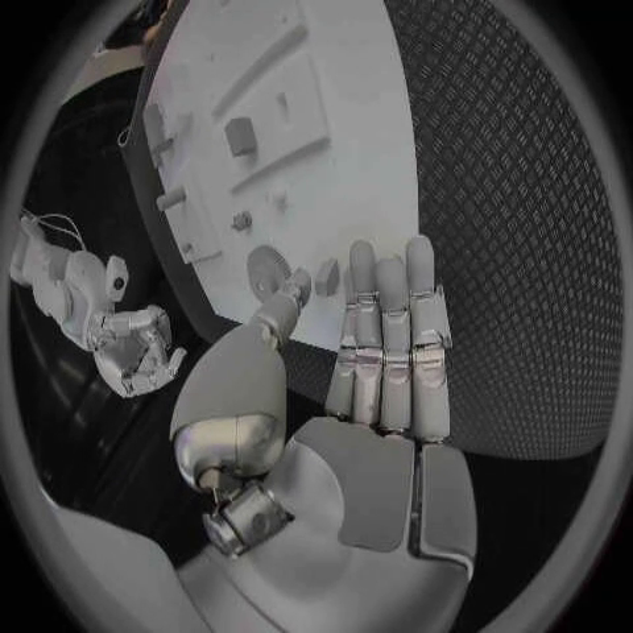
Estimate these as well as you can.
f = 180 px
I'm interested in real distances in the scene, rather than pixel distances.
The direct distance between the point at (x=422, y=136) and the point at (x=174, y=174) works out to 309 mm.
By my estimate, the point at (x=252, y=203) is 149 mm from the camera.
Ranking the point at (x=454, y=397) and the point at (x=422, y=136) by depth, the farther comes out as the point at (x=454, y=397).
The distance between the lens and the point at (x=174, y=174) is 182 mm.
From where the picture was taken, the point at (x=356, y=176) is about 99 mm away.
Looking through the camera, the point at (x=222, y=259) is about 222 mm away.
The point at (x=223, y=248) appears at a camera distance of 207 mm.
